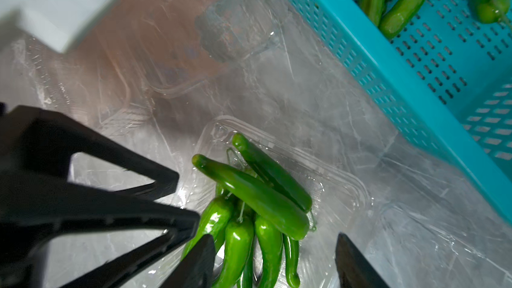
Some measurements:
The axial distance from the jaws to the teal basket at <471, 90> is 13 cm.
Along the gripper's pointing direction, the small green pepper at <271, 204> lies ahead of the fingertips by 5 cm.
The up/down move of the end effector in its own frame that lines it up with the teal basket is 3 cm up.
In this image, the teal basket sits on the gripper's right.
